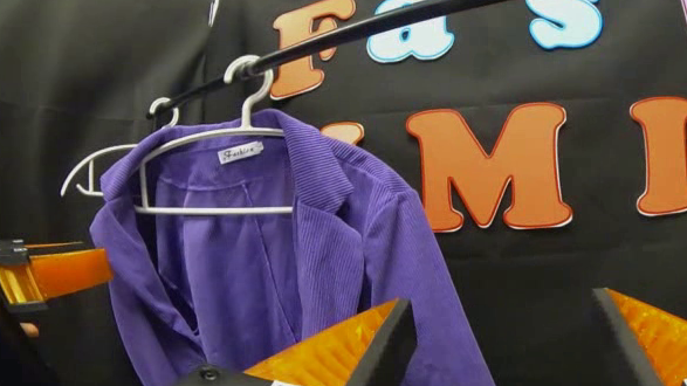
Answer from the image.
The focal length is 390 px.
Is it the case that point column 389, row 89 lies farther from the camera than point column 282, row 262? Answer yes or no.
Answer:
yes
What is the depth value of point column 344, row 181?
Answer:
Looks like 429mm.
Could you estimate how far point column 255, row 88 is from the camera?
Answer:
1123mm, roughly.
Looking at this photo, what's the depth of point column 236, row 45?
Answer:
Somewhere near 1211mm.
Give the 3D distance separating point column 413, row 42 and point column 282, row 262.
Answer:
About 742mm.
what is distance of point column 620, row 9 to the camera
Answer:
622mm.
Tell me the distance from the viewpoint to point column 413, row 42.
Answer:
I'd say 895mm.
